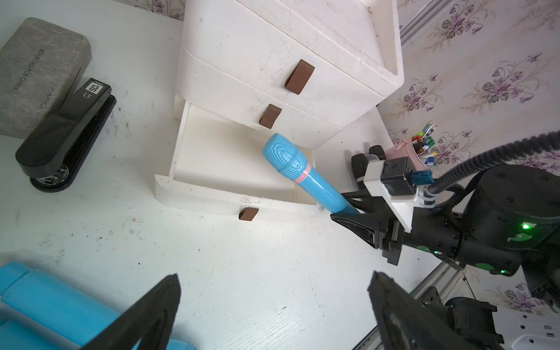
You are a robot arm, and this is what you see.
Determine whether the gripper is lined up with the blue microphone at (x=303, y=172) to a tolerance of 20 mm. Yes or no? No
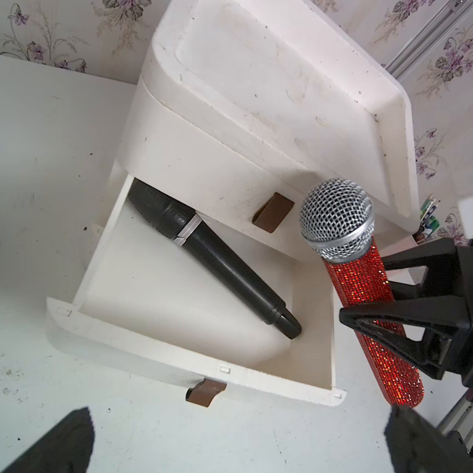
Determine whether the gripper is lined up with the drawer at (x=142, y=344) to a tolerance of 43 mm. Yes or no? No
